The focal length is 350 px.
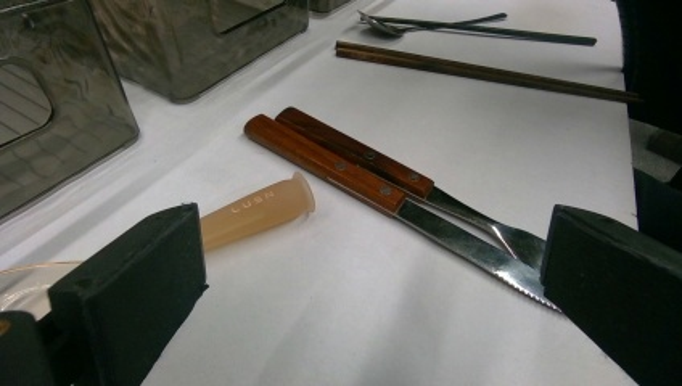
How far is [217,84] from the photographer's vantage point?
0.24 metres

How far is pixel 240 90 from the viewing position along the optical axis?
0.23m

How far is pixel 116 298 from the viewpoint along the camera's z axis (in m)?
0.06

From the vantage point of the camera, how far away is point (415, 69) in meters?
0.28

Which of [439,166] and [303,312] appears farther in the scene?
[439,166]

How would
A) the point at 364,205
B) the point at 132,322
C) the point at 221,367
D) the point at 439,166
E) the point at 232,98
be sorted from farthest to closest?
the point at 232,98 → the point at 439,166 → the point at 364,205 → the point at 221,367 → the point at 132,322

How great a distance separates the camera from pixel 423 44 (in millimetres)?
312

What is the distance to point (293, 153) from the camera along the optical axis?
189 millimetres

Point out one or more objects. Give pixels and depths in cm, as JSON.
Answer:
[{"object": "fork", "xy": [359, 151], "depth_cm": 19.2}, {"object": "white table", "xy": [497, 161], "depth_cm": 21.4}, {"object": "knife", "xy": [325, 163], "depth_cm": 18.4}]

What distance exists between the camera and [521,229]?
0.18 m

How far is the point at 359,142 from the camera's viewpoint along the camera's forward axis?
0.20 meters

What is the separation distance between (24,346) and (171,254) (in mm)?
28

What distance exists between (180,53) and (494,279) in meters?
0.20

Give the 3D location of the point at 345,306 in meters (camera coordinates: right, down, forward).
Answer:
(0.002, 0.047, 0.144)

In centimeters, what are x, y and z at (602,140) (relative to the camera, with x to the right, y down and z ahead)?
(18.2, -3.7, 24.1)

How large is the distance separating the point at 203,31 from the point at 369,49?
0.13 metres

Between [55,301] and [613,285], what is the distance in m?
0.10
